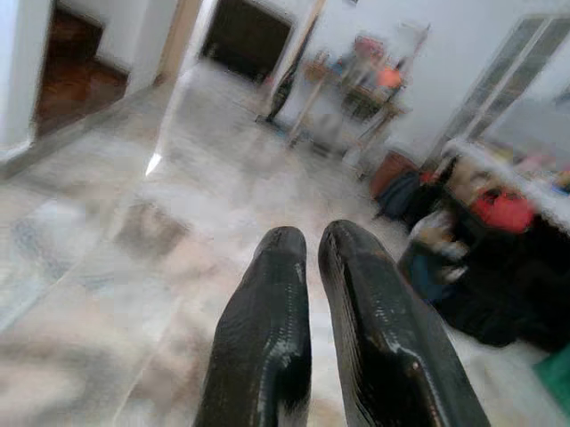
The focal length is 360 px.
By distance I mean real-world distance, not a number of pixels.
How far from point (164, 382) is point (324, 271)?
96.8cm

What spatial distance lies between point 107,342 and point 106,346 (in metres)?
0.014

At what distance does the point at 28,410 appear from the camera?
77.1cm

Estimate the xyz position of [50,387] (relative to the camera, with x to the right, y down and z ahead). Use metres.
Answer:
(-0.537, 0.400, 0.804)

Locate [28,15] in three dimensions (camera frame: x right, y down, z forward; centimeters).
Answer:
(-86.9, -64.8, 120.0)

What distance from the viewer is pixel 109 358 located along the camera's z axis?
0.889m

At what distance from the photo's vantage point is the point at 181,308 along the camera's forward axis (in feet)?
3.687

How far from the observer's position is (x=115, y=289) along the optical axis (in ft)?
3.491

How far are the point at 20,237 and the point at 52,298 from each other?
0.847ft

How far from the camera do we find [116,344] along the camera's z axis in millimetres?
923

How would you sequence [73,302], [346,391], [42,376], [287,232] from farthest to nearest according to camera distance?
[73,302] → [42,376] → [287,232] → [346,391]

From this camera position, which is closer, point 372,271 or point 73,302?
point 372,271

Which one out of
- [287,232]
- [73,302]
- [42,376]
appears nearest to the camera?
[287,232]

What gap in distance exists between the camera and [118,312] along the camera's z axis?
3.289 feet

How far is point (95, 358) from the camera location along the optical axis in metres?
0.878

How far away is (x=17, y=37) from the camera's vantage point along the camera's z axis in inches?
47.15

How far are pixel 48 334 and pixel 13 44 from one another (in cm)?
96.5

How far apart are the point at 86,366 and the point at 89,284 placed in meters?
0.261

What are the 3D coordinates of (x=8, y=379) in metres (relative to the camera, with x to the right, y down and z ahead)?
(-0.618, 0.374, 0.791)

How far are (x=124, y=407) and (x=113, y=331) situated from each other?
20.1 centimetres

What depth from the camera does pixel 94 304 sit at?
0.990 meters

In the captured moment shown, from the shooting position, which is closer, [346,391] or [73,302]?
[346,391]

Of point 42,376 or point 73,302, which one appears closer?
point 42,376
